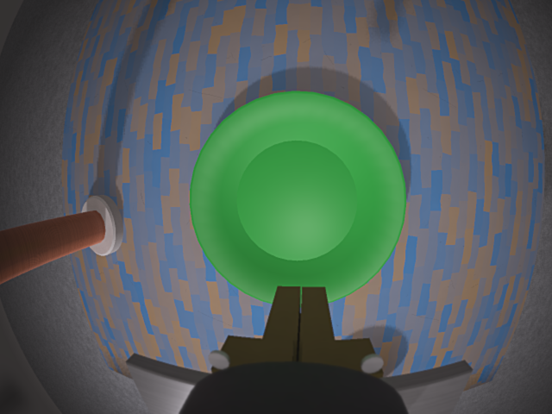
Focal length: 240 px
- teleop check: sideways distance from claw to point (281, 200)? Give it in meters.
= left 0.025
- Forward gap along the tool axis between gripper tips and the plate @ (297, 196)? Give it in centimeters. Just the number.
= 14.5
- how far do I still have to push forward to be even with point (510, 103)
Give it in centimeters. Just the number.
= 13.8
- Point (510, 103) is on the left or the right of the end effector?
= right
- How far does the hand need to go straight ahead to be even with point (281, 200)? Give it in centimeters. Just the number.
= 14.5
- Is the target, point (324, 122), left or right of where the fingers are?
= right
